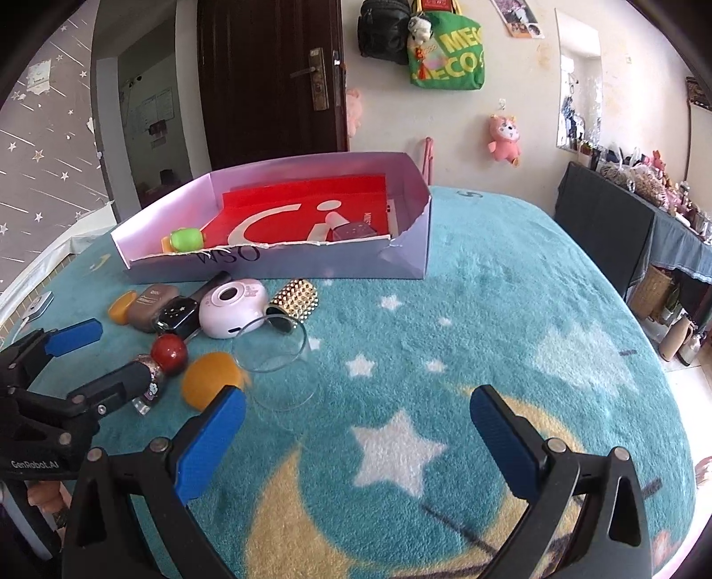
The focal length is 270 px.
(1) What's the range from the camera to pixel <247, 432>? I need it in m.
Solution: 0.118 metres
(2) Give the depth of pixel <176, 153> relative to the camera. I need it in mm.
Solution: 2949 millimetres
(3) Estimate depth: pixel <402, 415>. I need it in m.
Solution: 0.123 metres
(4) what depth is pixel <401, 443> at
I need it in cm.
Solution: 11.2 centimetres
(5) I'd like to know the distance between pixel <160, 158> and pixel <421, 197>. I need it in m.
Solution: 4.806 metres
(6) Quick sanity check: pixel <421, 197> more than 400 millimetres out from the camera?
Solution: no
